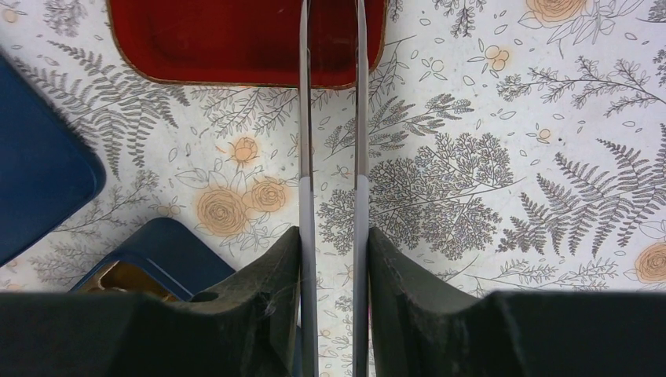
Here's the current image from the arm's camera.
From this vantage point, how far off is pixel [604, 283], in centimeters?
28.9 centimeters.
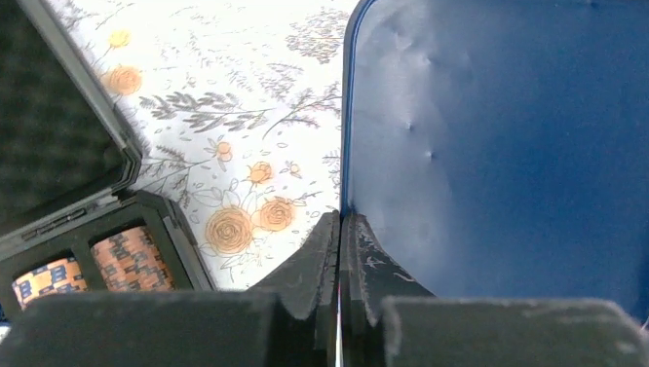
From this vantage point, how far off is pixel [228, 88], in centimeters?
37.6 centimeters.
